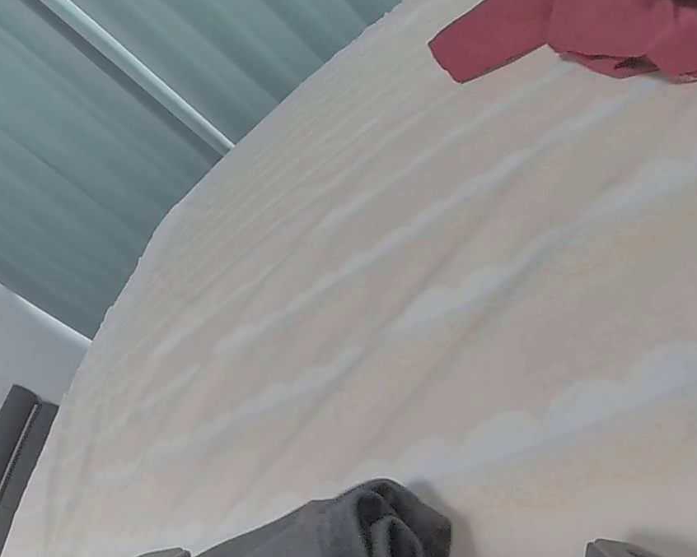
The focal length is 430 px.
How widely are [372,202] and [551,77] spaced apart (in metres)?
0.150

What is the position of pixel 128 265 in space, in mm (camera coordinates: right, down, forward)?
(-1046, -83, 1936)

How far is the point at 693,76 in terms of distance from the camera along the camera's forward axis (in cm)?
16.3

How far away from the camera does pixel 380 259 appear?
0.254 m

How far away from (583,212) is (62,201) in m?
2.074

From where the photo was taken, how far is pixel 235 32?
1305mm

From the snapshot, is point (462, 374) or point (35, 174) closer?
point (462, 374)

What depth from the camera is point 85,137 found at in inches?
59.82

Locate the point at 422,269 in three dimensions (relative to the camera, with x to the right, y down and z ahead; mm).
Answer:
(38, -5, 218)

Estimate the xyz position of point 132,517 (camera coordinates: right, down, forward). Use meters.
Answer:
(-0.173, 0.180, 0.281)

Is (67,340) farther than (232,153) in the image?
Yes

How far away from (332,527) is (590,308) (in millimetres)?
114

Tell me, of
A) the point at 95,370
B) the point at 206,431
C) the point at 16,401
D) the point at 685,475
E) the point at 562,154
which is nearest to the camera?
the point at 685,475

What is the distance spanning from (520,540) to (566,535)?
0.046 ft

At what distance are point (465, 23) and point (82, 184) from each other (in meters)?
1.819

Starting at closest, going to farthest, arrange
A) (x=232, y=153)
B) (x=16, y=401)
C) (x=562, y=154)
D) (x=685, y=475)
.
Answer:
1. (x=685, y=475)
2. (x=562, y=154)
3. (x=232, y=153)
4. (x=16, y=401)

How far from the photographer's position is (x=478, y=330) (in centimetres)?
16.6

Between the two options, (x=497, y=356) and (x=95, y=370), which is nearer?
(x=497, y=356)

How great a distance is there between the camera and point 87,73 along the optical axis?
1359 mm

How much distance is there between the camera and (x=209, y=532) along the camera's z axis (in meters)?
0.203

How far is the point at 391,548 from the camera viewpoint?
0.359 ft

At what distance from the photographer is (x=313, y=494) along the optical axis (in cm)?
17.0

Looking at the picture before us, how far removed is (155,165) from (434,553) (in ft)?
5.833
